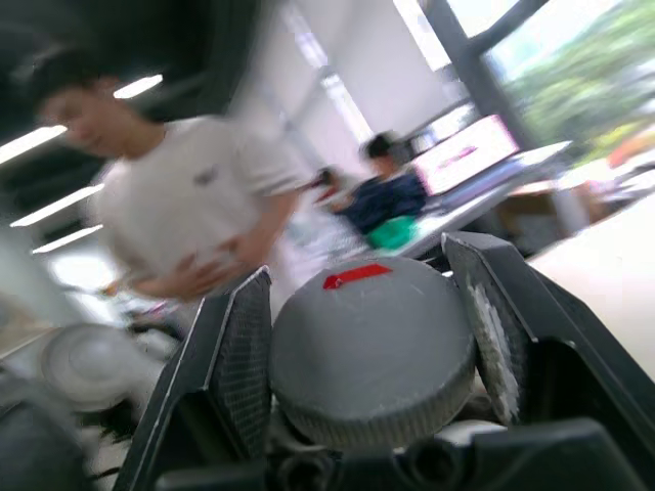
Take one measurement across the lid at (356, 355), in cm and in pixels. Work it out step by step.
Real size ~ 4.3 cm
Opposite edges: (270, 368), (474, 339)
Size in pixels = sqrt((474 - 270)**2 + (368 - 339)**2) = 206 px
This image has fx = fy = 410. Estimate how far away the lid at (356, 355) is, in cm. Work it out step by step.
Distance from the camera = focal length * real size / size in pixels = 410 * 4.3 / 206 = 8.6 cm
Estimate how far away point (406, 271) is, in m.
0.100
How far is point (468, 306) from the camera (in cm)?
8.6
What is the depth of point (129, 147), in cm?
99.9
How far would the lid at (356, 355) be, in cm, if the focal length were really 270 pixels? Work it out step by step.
Distance from the camera = focal length * real size / size in pixels = 270 * 4.3 / 206 = 5.6 cm
